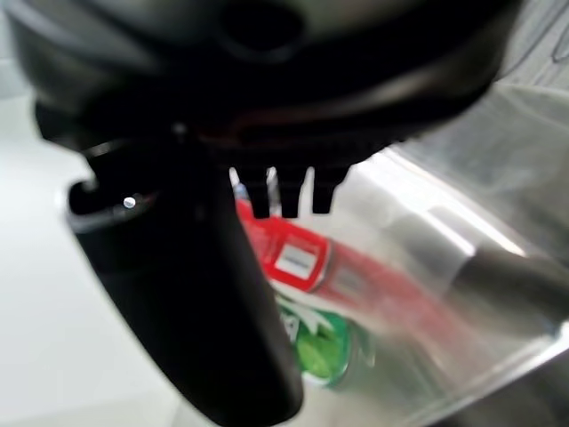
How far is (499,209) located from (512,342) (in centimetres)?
9.9

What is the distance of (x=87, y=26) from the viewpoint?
0.155 feet

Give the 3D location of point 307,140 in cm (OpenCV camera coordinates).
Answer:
(0.5, -1.9, 6.3)

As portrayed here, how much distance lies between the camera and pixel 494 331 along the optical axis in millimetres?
191

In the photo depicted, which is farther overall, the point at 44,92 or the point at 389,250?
the point at 389,250

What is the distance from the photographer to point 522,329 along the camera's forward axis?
0.182m

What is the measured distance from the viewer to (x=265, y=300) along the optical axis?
90 millimetres

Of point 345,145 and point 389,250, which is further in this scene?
point 389,250

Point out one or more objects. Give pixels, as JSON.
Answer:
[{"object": "red can", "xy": [312, 261]}]

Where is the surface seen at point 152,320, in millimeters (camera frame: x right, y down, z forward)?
(-39, 29, 78)

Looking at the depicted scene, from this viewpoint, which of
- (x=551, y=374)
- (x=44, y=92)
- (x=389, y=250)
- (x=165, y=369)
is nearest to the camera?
(x=44, y=92)

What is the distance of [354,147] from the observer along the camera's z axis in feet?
0.221

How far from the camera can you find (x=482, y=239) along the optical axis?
8.47 inches

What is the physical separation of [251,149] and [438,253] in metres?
0.225

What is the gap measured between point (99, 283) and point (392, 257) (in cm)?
23.9

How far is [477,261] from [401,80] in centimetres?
21.3

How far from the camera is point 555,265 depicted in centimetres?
18.3

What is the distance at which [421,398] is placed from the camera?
0.676 ft
